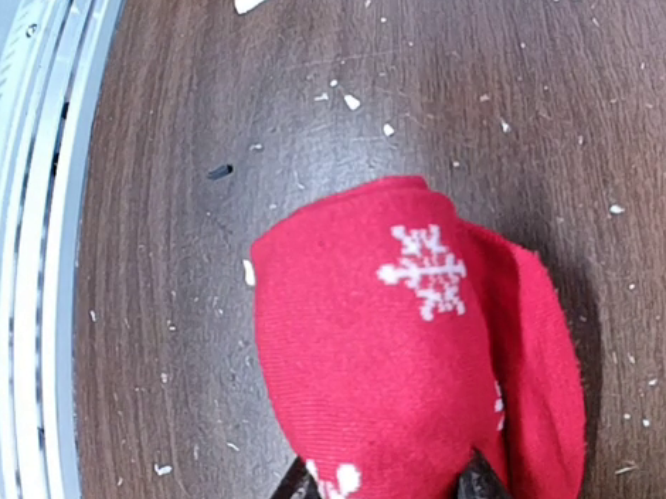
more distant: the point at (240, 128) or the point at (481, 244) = the point at (240, 128)
